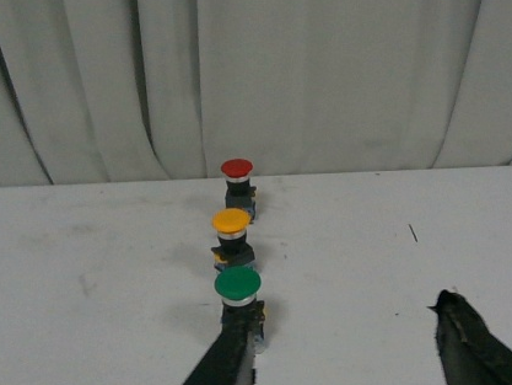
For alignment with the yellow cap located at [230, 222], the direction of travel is left.
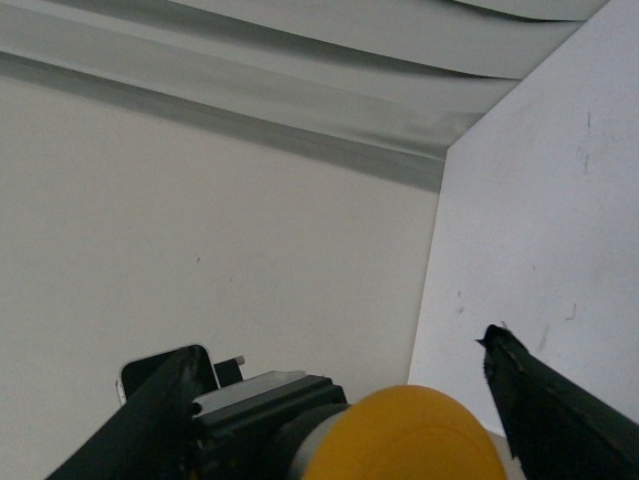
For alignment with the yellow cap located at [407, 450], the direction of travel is right.
